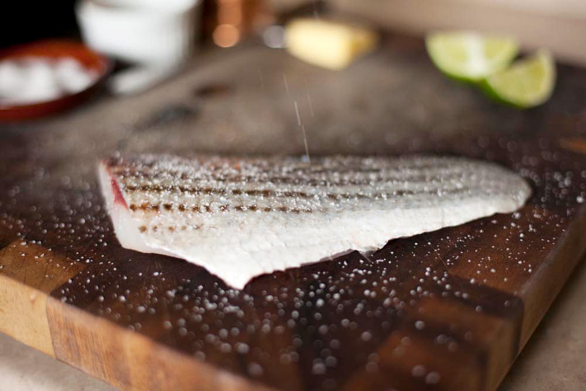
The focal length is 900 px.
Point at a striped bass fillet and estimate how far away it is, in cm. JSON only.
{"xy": [292, 204], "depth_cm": 46.7}
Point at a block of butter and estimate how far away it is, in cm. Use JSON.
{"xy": [328, 41], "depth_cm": 68.3}
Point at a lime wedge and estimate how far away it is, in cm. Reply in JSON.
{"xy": [470, 54], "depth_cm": 63.3}
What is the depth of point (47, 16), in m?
0.760
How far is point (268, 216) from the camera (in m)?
0.460
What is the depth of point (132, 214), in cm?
45.9
